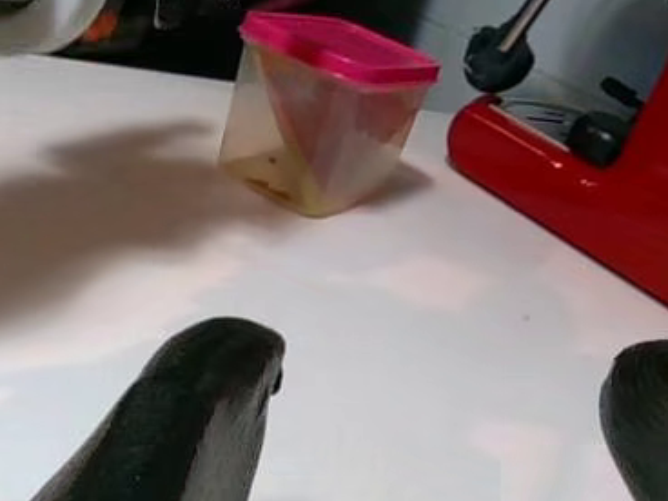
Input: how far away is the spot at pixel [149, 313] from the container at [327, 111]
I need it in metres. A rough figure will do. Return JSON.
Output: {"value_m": 0.12}
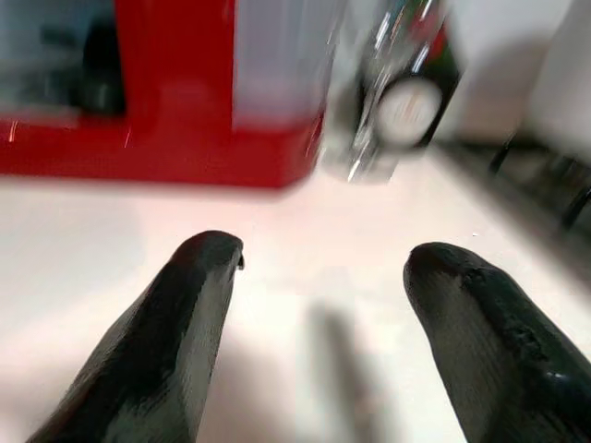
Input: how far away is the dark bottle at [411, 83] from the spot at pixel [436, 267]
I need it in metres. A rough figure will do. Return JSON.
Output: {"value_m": 0.29}
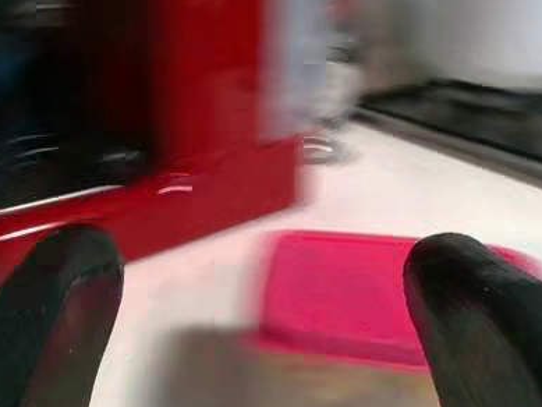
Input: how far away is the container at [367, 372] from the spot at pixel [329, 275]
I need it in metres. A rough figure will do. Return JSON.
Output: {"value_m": 0.04}
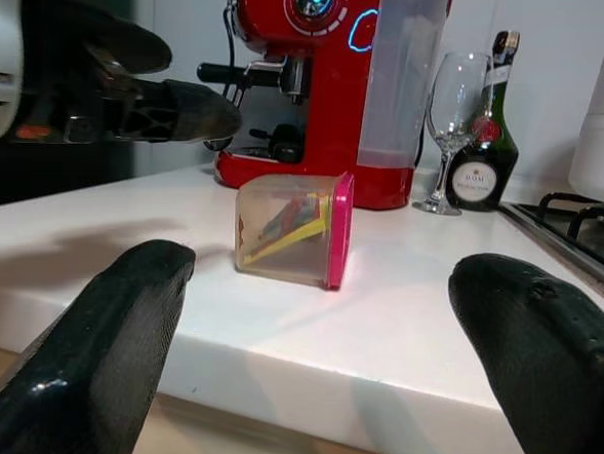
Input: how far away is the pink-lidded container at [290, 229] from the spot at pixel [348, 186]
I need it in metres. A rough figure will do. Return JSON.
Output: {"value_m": 0.04}
